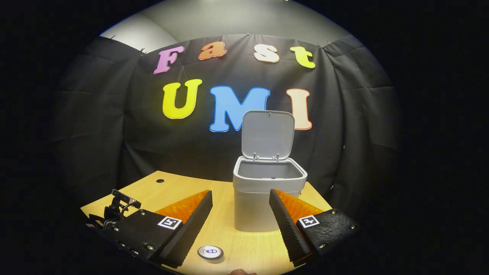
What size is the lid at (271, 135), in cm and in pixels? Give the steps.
Actual size ~ 19.6 cm
Edges: (241, 134), (293, 136)
Apparent size = sqrt((293 - 241)**2 + (136 - 134)**2) = 52 px
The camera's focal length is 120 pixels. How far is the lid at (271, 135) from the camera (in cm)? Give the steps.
Distance = focal length * actual size / apparent size = 120 * 19.6 / 52 = 45.2 cm
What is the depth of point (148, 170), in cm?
66.4
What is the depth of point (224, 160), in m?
0.70
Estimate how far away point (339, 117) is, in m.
0.64
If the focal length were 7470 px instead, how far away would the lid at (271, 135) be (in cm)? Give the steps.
Distance = focal length * actual size / apparent size = 7470 * 19.6 / 52 = 2815.6 cm
